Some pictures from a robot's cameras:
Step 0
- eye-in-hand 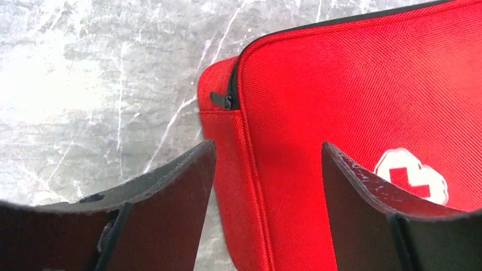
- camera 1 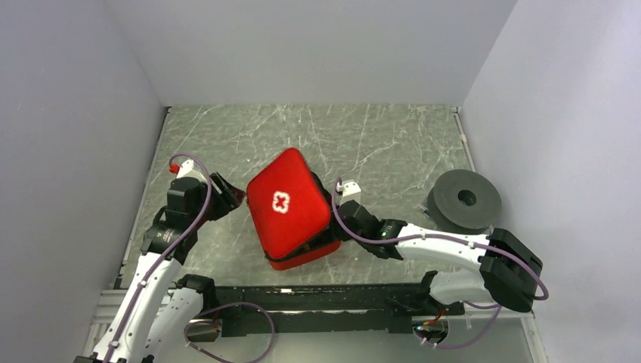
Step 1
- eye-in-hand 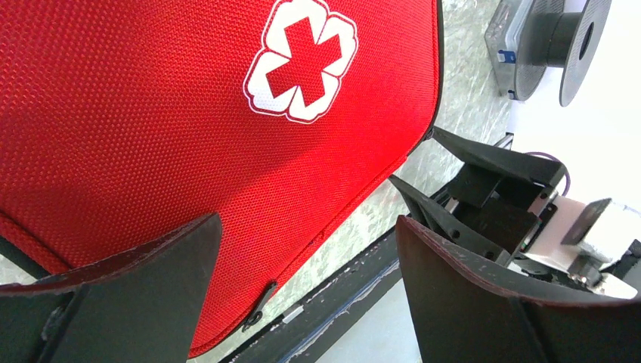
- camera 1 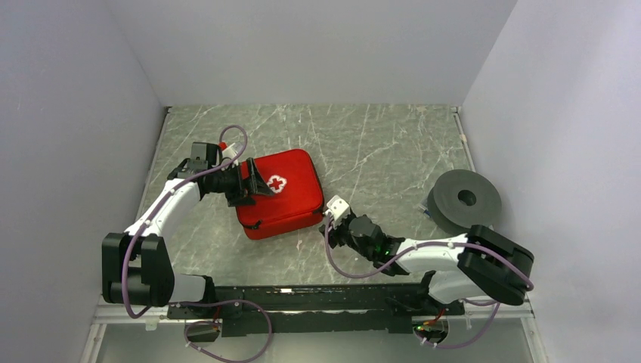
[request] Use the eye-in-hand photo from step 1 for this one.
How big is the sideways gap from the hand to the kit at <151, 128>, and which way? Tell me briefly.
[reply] Probably 5.2 cm left.
